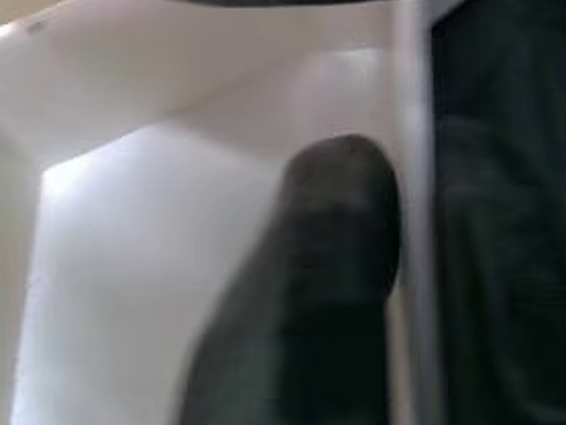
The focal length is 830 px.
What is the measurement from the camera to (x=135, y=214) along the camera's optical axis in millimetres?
136

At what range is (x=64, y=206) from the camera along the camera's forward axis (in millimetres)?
140

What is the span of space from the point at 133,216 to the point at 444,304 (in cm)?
7.5

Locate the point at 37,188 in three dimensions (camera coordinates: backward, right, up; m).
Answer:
(-0.142, -0.041, 0.004)

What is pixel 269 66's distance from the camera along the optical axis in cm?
13.3

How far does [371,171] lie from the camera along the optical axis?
0.09 m

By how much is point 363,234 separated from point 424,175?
1.2 centimetres

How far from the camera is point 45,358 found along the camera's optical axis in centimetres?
13.3

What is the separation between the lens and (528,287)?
65mm

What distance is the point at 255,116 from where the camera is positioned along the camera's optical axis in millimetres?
134

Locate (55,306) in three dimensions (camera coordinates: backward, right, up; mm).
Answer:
(-135, -36, -14)

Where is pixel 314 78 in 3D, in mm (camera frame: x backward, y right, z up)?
(-132, 5, 22)

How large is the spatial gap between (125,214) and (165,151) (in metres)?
0.01

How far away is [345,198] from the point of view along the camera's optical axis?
80mm

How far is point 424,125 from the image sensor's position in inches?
3.58

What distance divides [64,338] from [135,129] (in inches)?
1.38
